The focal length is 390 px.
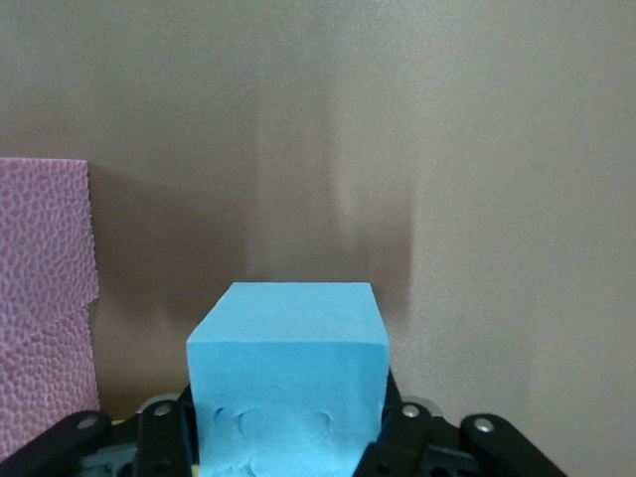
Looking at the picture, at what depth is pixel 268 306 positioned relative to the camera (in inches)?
5.40

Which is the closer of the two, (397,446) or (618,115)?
(397,446)

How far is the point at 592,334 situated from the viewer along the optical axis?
0.561ft

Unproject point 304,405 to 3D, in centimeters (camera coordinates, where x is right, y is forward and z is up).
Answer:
(-0.5, 11.5, -4.9)

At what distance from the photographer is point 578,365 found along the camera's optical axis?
174 mm

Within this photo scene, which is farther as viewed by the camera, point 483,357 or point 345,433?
point 483,357

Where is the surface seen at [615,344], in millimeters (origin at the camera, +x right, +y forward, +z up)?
(132, 172, -46)

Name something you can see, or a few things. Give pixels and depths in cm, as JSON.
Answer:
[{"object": "pink cube", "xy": [45, 298], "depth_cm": 13.6}, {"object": "light blue cube", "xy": [288, 383], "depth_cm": 11.3}]

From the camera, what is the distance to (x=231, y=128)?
0.507 feet

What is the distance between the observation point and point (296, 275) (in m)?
0.166

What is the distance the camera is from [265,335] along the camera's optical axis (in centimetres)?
11.4

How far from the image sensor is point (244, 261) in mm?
165

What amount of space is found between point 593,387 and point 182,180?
0.206 metres

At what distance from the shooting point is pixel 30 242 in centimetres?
12.8

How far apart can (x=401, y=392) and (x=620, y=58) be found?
0.164 metres

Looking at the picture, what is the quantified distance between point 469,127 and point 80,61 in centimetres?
15.6

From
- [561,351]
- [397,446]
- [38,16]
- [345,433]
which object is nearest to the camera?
[397,446]

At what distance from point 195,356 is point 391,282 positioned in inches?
3.46
